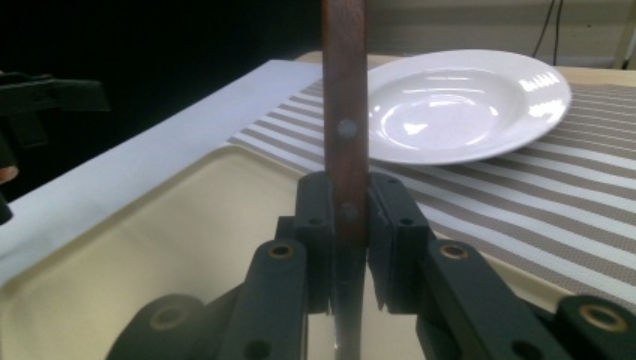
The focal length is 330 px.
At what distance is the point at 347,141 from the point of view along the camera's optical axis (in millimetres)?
85

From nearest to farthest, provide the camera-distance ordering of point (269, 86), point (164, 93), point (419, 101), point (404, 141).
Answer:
point (404, 141), point (419, 101), point (269, 86), point (164, 93)

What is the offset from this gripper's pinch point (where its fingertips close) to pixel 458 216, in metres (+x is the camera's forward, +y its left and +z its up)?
(0.123, -0.093, -0.020)

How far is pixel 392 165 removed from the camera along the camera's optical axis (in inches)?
11.78

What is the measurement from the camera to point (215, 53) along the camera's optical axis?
770mm

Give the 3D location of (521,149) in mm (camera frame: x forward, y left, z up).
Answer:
(273, -172, 26)

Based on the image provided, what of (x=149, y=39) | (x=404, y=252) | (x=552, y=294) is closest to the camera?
(x=404, y=252)

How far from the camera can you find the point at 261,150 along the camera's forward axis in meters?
0.378

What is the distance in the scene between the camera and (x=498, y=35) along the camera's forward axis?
126.8 cm

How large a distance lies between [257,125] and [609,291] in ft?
1.225

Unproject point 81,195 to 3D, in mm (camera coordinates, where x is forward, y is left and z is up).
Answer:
(401, 292, -20)

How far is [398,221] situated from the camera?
0.073 m

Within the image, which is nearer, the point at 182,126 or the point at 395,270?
the point at 395,270

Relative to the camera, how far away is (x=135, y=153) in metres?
0.460

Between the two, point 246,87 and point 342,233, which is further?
point 246,87

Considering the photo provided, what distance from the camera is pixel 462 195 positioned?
0.249 metres

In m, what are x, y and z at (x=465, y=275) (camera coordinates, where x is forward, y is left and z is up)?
(0.061, -0.028, -0.018)

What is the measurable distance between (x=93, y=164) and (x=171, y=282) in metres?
0.319

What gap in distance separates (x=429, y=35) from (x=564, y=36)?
49.2cm

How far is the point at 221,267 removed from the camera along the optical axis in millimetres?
250

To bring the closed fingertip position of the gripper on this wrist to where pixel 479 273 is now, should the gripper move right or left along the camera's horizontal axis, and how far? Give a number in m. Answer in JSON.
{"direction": "right", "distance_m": 0.022}

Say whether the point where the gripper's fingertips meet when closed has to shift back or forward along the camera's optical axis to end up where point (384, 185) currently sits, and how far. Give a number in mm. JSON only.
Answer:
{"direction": "back", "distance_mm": 24}

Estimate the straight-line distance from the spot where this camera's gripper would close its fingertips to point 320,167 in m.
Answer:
0.212

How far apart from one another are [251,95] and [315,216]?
18.82 inches

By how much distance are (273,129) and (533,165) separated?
0.278 m

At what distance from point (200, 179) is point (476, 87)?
12.14 inches

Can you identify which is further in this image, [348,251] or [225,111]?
[225,111]
